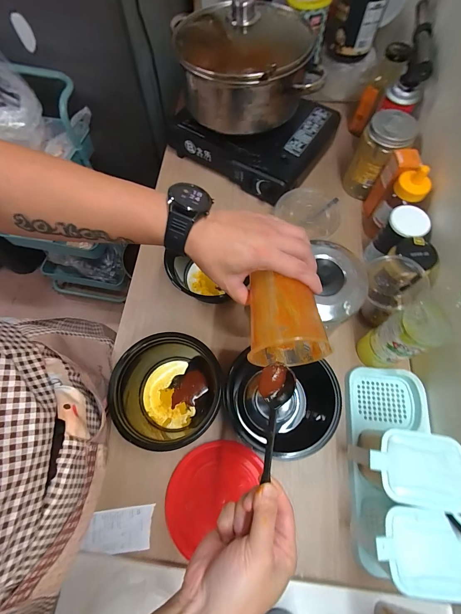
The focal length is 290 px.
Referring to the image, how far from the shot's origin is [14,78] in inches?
31.41

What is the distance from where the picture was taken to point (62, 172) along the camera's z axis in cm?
27.4

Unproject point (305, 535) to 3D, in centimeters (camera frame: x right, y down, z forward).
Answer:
(11.3, 34.8, 43.5)

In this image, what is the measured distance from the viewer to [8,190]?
0.872 ft

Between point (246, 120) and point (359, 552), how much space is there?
75.2cm

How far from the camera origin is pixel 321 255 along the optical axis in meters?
0.434

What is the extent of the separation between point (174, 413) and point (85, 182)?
37.4 centimetres

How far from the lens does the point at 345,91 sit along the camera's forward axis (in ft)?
2.477

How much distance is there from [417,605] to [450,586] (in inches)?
3.94

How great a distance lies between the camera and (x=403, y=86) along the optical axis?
1.800ft

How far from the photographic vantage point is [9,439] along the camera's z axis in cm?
23.8

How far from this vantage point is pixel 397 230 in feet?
1.624

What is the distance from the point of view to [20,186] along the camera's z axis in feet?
0.878

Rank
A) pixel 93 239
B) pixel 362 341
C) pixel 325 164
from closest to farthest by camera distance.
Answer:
1. pixel 93 239
2. pixel 362 341
3. pixel 325 164

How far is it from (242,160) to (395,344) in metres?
0.471

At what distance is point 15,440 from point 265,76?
0.594m

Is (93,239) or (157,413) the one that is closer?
(93,239)

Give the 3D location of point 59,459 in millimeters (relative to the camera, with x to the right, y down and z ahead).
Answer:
(-185, 166, 310)

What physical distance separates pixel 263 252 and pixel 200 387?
313mm

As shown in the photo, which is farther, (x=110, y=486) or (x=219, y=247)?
(x=110, y=486)

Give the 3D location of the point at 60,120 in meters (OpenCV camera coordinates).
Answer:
(-0.507, -0.557, 0.853)

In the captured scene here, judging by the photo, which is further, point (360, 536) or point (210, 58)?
point (210, 58)

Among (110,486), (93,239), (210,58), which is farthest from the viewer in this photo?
(210,58)
